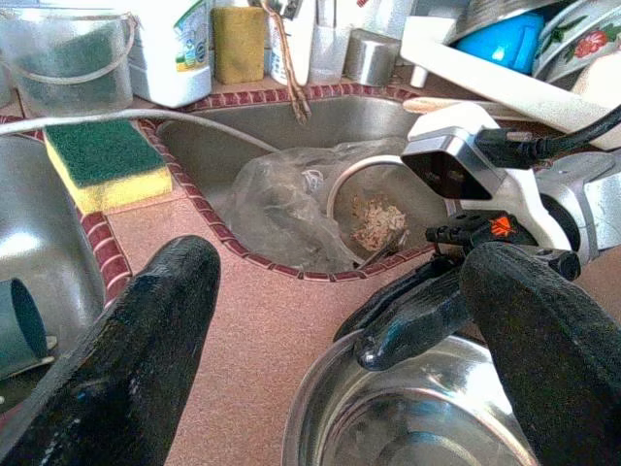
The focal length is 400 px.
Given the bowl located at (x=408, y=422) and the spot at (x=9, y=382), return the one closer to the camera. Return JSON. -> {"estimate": "bowl located at (x=408, y=422)"}
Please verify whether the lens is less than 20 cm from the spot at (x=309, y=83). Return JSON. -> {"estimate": false}
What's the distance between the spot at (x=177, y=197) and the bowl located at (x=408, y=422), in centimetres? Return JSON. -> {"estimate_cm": 22.8}
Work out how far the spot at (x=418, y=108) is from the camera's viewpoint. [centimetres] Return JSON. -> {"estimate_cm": 54.2}
